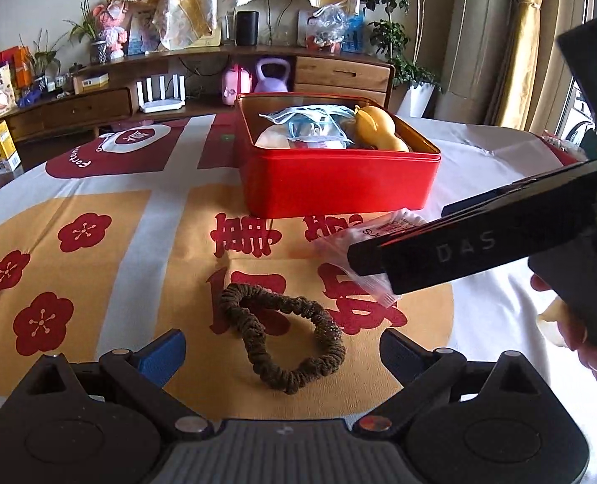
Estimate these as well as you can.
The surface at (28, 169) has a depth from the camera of 125.2 centimeters.
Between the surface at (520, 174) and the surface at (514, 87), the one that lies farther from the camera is the surface at (514, 87).
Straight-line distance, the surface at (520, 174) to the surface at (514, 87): 127.3 centimeters.
